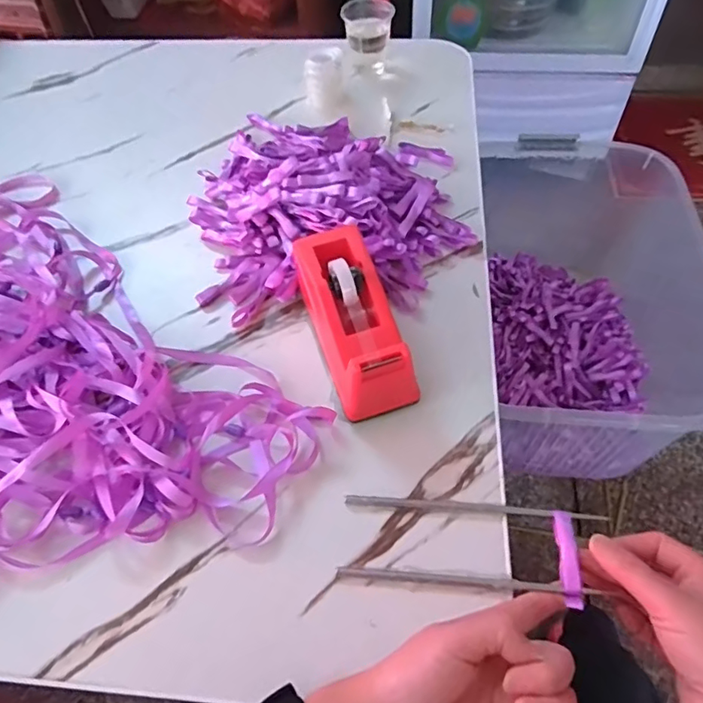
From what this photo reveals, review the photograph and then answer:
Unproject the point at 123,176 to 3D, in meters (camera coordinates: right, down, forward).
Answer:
(-0.268, -0.206, 0.618)

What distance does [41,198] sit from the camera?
0.587m

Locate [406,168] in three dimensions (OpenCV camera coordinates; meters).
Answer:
(0.061, -0.202, 0.581)

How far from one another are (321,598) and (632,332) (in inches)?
27.77

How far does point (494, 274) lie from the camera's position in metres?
0.935

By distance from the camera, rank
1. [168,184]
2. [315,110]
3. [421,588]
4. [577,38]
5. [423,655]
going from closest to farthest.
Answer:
1. [423,655]
2. [421,588]
3. [168,184]
4. [315,110]
5. [577,38]

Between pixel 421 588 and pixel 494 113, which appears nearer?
pixel 421 588

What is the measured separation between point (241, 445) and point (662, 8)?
1.578 m

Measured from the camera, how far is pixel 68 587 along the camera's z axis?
360mm

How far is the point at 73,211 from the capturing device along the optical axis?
1.928 ft

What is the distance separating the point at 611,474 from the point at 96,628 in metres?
0.636

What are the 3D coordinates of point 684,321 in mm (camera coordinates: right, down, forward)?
(454, -41, 718)

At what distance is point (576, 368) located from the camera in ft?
2.673

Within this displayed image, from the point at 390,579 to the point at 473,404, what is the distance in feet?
0.495

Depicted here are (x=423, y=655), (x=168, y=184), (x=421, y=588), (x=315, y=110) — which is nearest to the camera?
(x=423, y=655)

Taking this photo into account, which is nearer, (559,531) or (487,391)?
(559,531)

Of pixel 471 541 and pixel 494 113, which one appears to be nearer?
pixel 471 541

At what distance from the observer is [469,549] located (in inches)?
14.19

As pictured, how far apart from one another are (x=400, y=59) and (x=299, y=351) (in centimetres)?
48.4

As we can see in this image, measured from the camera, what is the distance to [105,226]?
59.1 centimetres

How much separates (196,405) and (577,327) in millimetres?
651

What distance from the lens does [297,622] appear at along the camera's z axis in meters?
0.341

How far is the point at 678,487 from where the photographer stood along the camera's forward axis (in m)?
1.126
